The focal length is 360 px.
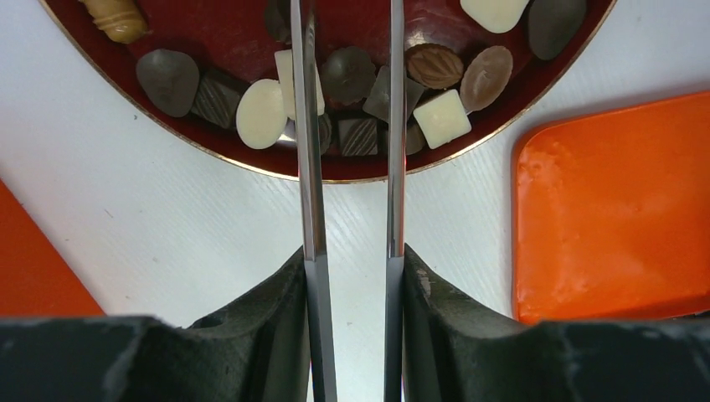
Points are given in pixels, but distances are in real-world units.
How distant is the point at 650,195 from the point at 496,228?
0.111 metres

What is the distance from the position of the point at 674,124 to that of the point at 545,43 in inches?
4.71

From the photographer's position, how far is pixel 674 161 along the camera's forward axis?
0.810 feet

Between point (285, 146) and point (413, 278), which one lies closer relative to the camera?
point (413, 278)

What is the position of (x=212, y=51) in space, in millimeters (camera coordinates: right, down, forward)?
(-83, -84, 200)

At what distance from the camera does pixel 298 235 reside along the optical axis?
25.9 cm

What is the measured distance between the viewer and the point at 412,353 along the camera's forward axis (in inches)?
3.95

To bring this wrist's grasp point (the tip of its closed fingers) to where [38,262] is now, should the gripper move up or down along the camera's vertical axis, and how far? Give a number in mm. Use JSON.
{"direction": "down", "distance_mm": 21}

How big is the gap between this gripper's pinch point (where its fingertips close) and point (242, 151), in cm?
10.1

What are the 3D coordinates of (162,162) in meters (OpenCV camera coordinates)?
(-0.126, -0.026, 0.230)

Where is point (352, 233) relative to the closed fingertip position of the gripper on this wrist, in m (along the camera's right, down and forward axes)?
(-0.004, 0.004, 0.111)

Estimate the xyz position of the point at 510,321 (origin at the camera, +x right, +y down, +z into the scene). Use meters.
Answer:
(0.030, 0.024, 0.073)

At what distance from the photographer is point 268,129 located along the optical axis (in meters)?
0.205

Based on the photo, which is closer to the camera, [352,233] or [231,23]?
[231,23]

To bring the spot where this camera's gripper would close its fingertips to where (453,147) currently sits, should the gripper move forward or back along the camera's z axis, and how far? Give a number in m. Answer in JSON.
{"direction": "forward", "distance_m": 0.064}

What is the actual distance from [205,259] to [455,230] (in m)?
0.183

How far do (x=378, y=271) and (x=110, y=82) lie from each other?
0.668ft

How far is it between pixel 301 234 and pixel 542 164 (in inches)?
6.74

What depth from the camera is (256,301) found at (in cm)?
8.6

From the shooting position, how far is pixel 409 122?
0.210 m

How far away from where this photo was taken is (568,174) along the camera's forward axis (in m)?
0.246

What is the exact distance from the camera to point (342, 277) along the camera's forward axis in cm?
27.6

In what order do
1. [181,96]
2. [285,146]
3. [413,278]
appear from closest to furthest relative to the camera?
[413,278] → [181,96] → [285,146]

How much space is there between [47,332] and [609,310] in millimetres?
369

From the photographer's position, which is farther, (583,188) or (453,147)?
(583,188)

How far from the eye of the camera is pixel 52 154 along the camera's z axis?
0.734 feet

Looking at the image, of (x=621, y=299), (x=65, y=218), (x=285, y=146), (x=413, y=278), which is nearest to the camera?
(x=413, y=278)
